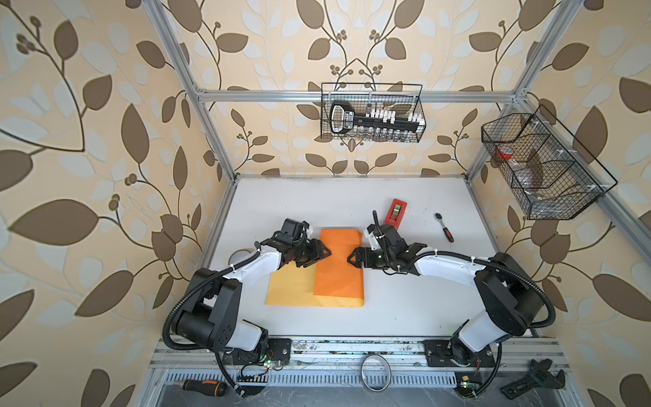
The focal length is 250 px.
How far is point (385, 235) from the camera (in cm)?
70.1
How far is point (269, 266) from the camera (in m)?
0.598
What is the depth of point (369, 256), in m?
0.798
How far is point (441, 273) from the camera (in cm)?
57.3
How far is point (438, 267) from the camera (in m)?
0.573
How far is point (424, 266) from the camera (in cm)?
61.2
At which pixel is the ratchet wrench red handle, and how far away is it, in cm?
(437, 216), 106.3 cm
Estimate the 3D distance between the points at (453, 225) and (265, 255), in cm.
79.8
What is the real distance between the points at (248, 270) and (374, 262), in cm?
41.1
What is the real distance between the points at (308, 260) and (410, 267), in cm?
31.8
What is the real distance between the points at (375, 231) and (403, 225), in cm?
34.6
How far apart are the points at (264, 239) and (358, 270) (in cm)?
34.8
